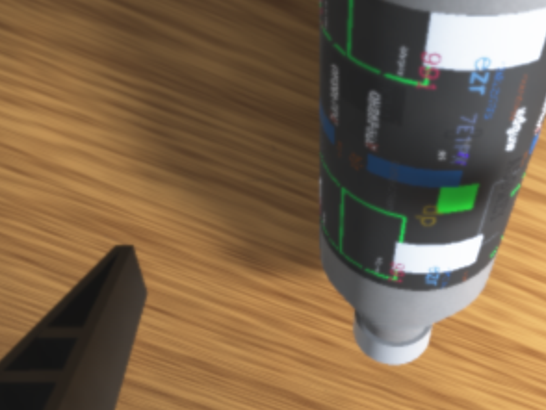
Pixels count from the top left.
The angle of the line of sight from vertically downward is 50°.
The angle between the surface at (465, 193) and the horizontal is 24°.
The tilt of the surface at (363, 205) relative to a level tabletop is 25°.
